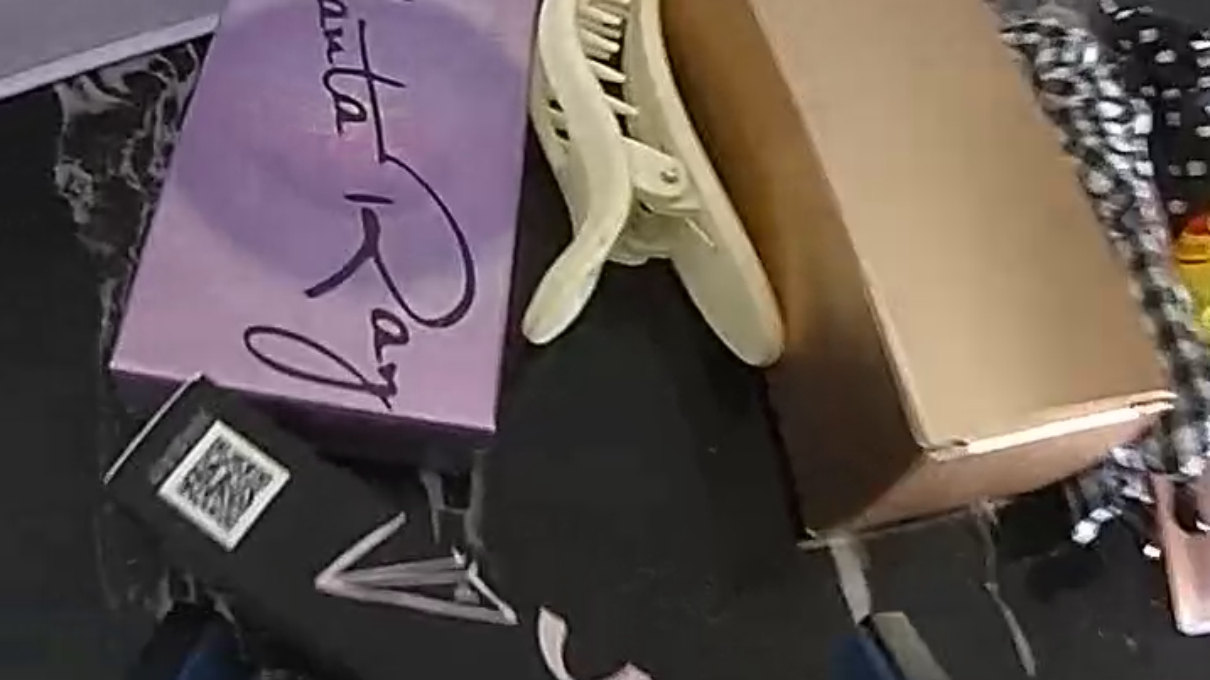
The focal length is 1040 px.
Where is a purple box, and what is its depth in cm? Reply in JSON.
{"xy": [329, 247], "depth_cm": 13.7}
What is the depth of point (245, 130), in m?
0.142
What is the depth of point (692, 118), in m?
0.162
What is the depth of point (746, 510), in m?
0.148
